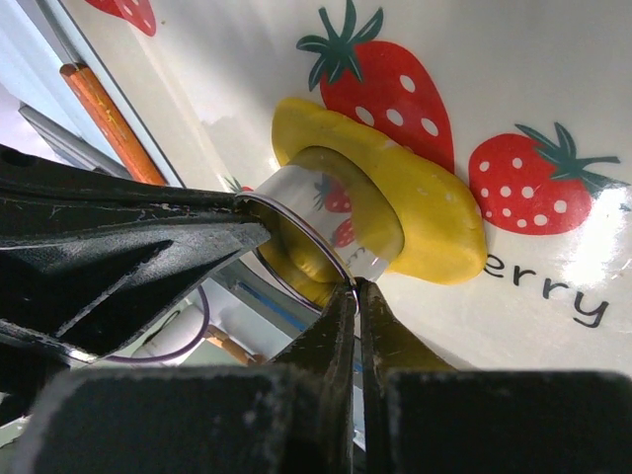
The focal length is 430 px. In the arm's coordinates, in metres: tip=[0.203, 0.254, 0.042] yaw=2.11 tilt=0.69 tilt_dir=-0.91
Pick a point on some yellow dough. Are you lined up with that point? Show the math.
Yellow dough: pixel (442, 256)
Going straight down, the gripper lands at: (387, 257)
Error right in the image ≈ 0.017 m
Error up in the image ≈ 0.009 m
Image right, in the arm's axes = (cos(yaw), sin(yaw)) = (cos(2.11), sin(2.11)) = (-0.513, 0.858)
Image up, in the arm's axes = (-sin(yaw), cos(yaw)) = (-0.858, -0.513)
Move = error right × image right + error up × image up = 0.017 × (-0.513, 0.858) + 0.009 × (-0.858, -0.513) = (-0.016, 0.010) m
Goal = tip + move = (0.203, 0.254) + (-0.016, 0.010) = (0.187, 0.264) m
Length of the move = √((-0.016)² + 0.010²) = 0.019 m
Lined up (within 0.02 m)? 0.019 < 0.02, so yes
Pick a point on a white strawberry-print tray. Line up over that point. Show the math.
White strawberry-print tray: pixel (592, 108)
Going straight down, the gripper lands at: (387, 257)
Error right in the image ≈ 0.037 m
Error up in the image ≈ 0.079 m
Image right, in the arm's axes = (cos(yaw), sin(yaw)) = (cos(2.11), sin(2.11)) = (-0.513, 0.858)
Image up, in the arm's axes = (-sin(yaw), cos(yaw)) = (-0.858, -0.513)
Move = error right × image right + error up × image up = 0.037 × (-0.513, 0.858) + 0.079 × (-0.858, -0.513) = (-0.087, -0.009) m
Goal = tip + move = (0.203, 0.254) + (-0.087, -0.009) = (0.116, 0.245) m
Length of the move = √((-0.087)² + (-0.009)²) = 0.087 m
Lined up before the move (within 0.02 m)? 0.087 ≥ 0.02, so no
